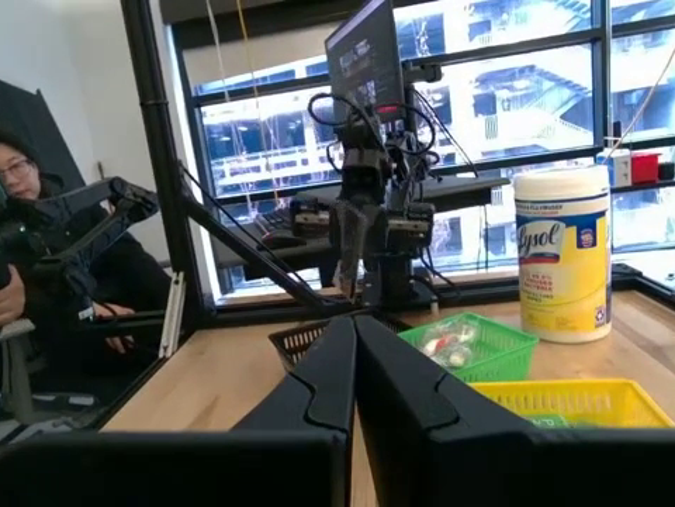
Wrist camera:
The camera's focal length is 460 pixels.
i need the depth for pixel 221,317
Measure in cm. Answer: From the viewpoint of this photo, pixel 221,317 is 81.2 centimetres away.
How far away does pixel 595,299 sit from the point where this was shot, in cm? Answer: The z-distance from the camera to pixel 595,299 is 57.4 centimetres.
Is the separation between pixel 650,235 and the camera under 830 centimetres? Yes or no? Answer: yes
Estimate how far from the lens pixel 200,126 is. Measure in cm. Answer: The z-distance from the camera to pixel 200,126 is 349.9 centimetres.
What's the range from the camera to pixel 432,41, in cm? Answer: The distance between the lens and pixel 432,41 is 344.7 centimetres.
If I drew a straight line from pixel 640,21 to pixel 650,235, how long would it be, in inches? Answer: As the crow flies, pixel 640,21 to pixel 650,235 is 59.5 inches.
